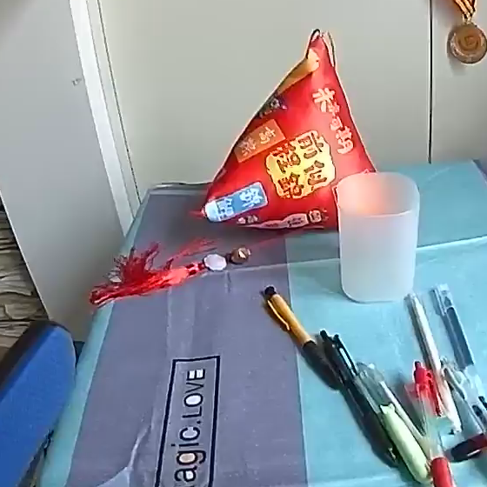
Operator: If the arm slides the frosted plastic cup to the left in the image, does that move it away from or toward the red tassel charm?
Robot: Toward.
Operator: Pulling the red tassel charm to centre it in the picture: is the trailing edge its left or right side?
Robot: Left.
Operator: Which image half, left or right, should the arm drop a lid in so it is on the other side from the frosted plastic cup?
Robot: Left.
